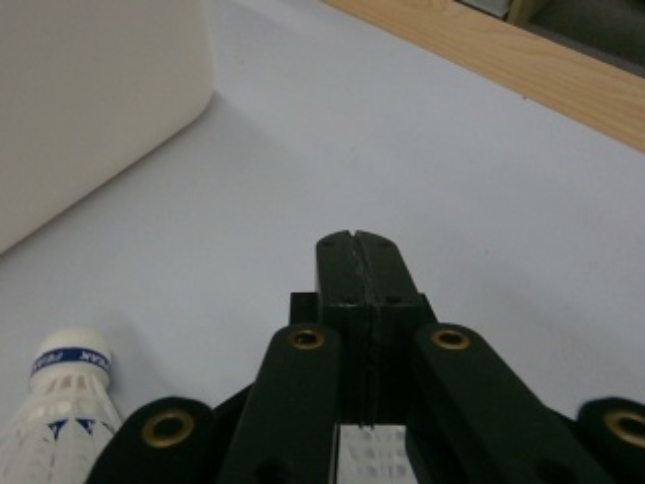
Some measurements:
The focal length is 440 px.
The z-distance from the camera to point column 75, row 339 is one hundred fifty-eight millimetres.
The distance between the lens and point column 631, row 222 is two hundred eight millimetres.
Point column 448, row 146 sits two hundred thirty-seven millimetres from the camera.
